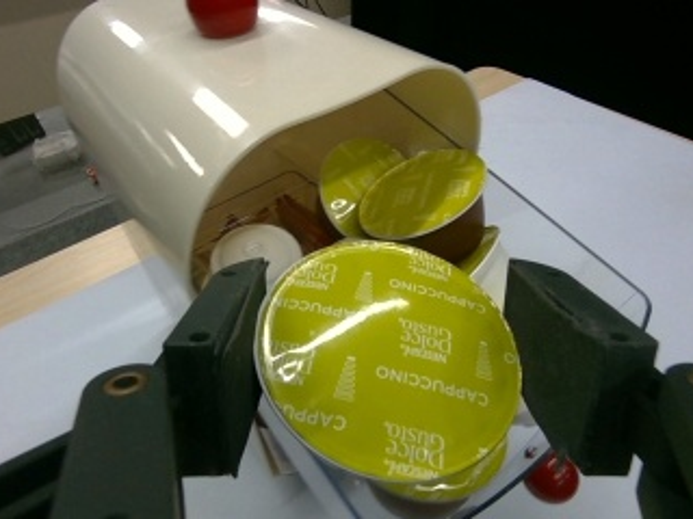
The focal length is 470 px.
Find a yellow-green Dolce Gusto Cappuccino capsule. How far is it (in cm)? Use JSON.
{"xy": [388, 366], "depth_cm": 8.9}
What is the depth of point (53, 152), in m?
1.736
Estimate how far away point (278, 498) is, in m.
0.259
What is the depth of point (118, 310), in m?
0.362
